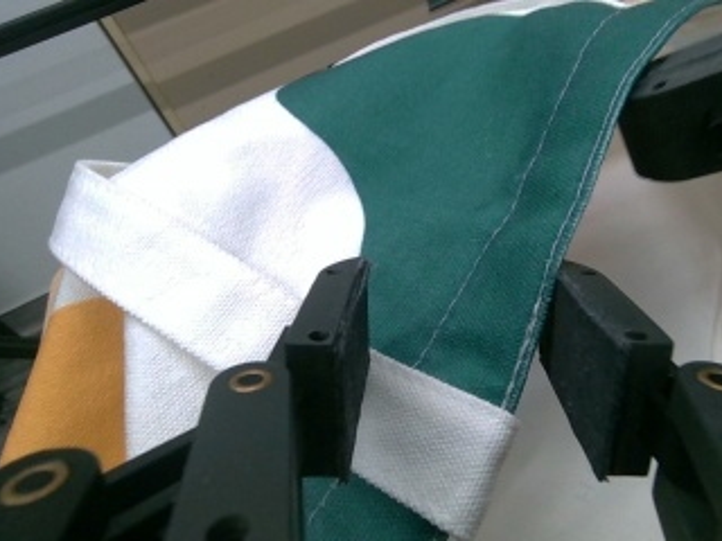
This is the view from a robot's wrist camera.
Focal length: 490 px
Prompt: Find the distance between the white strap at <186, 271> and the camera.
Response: 11.1 cm.

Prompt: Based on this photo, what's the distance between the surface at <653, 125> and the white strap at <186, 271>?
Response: 10.6 cm.

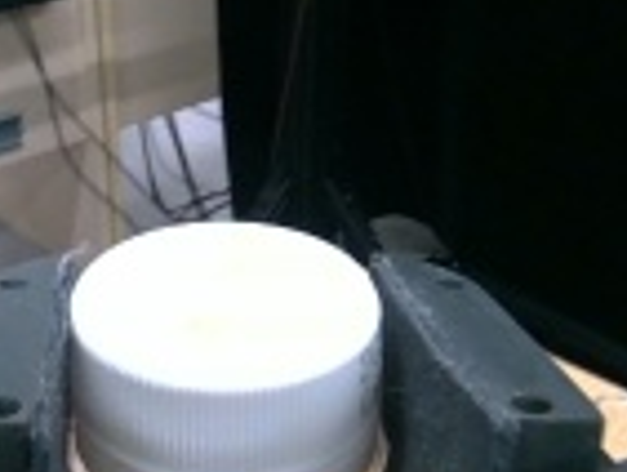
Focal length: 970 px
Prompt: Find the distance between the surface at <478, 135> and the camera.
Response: 166.0 cm.

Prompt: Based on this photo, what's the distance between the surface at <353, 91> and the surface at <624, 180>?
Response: 44.3 cm.

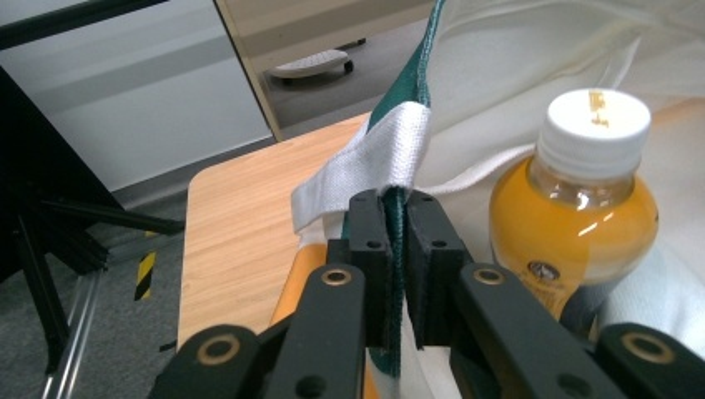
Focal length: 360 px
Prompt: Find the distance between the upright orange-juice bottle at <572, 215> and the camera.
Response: 12.9 cm.

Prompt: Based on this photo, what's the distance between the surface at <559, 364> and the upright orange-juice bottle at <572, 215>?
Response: 9.5 cm.

